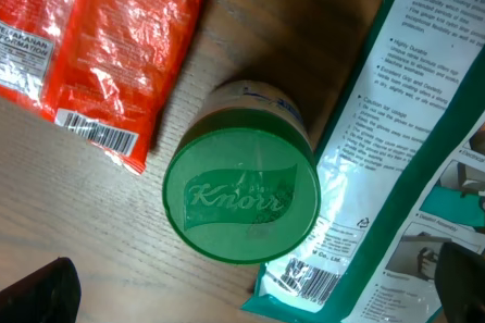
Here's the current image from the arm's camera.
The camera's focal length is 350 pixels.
- the red pouch near (x=92, y=26) left/right from fingers: Left: 0.075m.
- the bag near (x=349, y=288) sideways correction: Right: 0.071m.
- remaining fingertip advance to the bag near (x=349, y=288): 0.113m.
